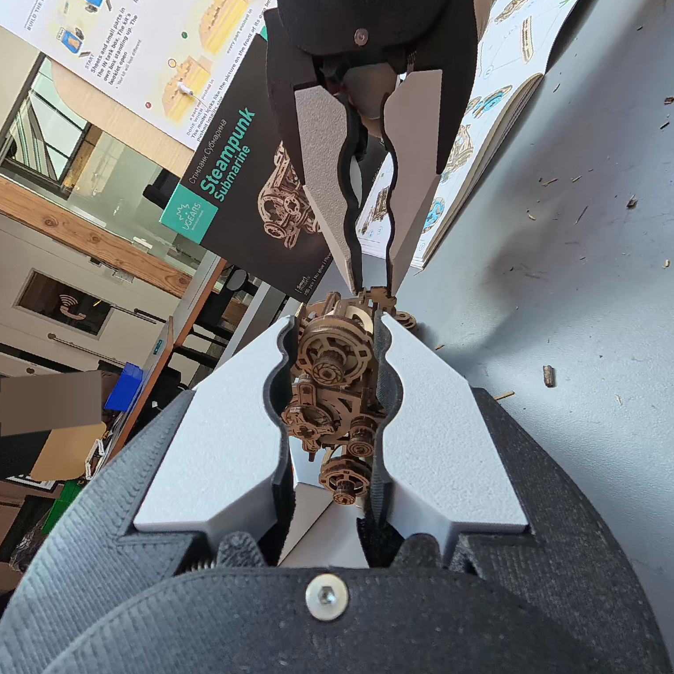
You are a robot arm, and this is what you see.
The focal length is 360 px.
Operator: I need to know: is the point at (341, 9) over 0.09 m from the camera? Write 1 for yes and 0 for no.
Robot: 1
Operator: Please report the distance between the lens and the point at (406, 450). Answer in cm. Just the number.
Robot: 7.6
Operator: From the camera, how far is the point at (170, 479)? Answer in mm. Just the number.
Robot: 70
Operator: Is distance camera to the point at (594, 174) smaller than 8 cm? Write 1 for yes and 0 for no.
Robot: 0
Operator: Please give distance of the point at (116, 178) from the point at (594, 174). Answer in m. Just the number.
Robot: 4.444
